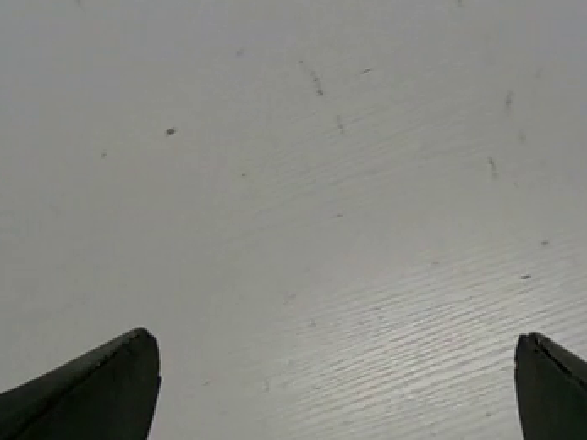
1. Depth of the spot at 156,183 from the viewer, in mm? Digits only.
475
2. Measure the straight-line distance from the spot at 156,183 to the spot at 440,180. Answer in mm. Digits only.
200
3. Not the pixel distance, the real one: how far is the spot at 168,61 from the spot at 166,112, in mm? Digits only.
42
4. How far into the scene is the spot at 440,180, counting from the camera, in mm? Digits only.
393
